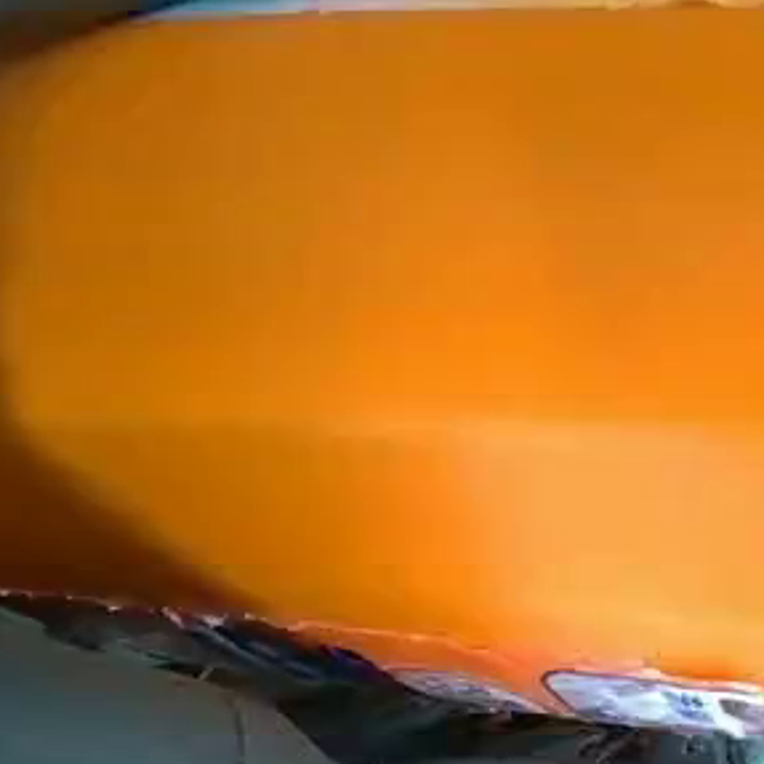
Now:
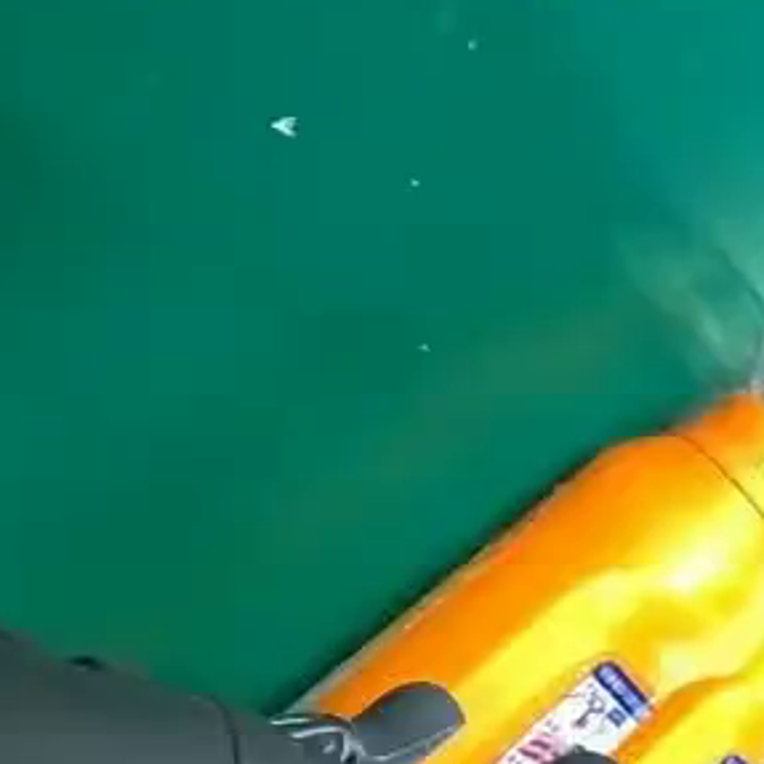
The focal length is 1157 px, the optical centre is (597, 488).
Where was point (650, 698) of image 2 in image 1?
out of view
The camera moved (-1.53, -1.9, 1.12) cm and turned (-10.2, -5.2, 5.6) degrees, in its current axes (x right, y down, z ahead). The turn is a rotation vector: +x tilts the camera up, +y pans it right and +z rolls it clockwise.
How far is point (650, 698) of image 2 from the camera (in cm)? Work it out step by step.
Match in image 1: out of view, so can't triangulate
Estimated depth ≈ 34.5 cm
